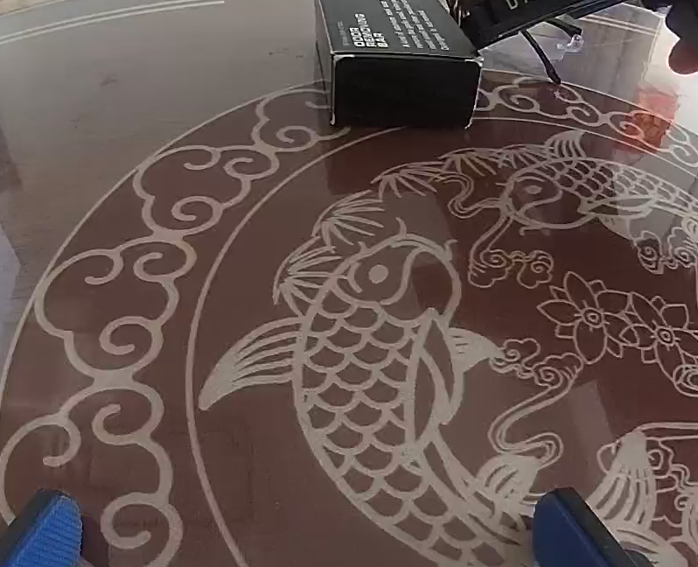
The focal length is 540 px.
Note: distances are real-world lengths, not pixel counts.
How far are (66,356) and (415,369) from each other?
0.287 feet

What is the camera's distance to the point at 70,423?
11.0 centimetres

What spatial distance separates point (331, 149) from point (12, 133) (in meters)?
0.144

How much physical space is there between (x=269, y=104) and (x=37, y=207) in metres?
0.098

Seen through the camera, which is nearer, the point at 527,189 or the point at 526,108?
the point at 527,189

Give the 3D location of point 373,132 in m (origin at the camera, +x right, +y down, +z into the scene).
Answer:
(0.009, -0.056, 0.195)

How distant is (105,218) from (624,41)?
1.160 feet

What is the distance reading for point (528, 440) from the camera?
0.114 meters

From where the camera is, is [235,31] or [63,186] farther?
[235,31]

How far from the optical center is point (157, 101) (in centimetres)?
21.3

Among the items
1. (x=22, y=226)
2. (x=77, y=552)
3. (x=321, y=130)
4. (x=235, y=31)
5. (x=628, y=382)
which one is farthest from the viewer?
(x=235, y=31)

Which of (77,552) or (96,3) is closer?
(77,552)

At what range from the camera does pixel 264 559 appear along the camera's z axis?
0.307 ft

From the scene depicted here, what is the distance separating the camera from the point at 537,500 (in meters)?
0.105

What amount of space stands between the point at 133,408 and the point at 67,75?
8.26 inches

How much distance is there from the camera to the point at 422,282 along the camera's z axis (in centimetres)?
14.5

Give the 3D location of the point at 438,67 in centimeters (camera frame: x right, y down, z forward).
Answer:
(3.3, -7.7, 17.9)

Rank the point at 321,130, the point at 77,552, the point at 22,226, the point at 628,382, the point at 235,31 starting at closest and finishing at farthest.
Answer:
1. the point at 77,552
2. the point at 628,382
3. the point at 22,226
4. the point at 321,130
5. the point at 235,31

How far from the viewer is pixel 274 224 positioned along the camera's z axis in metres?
0.157

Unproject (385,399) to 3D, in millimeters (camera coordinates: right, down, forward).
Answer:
(8, 26, 120)

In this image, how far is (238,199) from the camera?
0.541ft

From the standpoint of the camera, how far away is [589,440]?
115 millimetres

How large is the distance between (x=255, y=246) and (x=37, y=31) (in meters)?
0.283
